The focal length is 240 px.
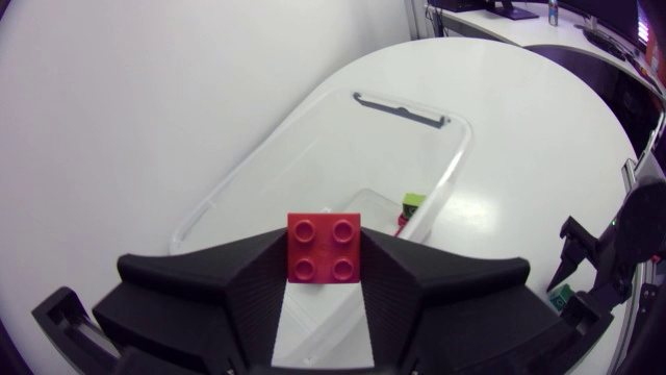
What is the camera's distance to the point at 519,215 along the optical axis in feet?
0.856

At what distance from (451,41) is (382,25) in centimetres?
38.9

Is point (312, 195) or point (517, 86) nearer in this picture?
point (312, 195)

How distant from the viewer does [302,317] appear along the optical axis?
281 millimetres

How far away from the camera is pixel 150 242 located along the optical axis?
39.2cm

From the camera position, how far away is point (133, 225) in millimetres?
356

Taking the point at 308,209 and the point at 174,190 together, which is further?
the point at 174,190

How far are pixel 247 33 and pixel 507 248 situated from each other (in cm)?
65.2

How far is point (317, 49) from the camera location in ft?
2.211

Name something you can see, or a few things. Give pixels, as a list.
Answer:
- clear container [311, 156]

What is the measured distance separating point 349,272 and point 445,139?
0.597ft

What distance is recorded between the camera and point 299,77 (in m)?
0.644

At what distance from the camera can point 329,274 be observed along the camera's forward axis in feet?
0.314

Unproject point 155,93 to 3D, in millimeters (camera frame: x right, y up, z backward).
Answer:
(-317, 145, -347)

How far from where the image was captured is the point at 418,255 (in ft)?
0.195

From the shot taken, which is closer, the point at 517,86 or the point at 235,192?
the point at 235,192

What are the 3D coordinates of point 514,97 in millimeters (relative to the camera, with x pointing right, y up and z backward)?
(461, 175, -410)
